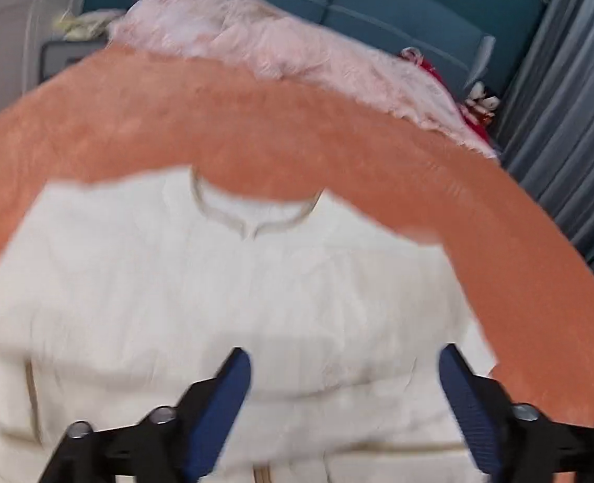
[request] How far is pixel (283,265) from where the picture was taken, in centimeters? No need to be exact. Digits only.
[reply] 35
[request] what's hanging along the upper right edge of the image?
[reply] a grey curtain
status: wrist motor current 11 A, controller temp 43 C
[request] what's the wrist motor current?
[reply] 11 A
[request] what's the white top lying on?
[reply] The white top is lying on an orange bedspread.
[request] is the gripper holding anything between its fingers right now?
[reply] no, nothing gripped
[request] Between pixel (320,91) and the cream quilted jacket at (218,300), which is further from where the shot was taken?
[reply] pixel (320,91)
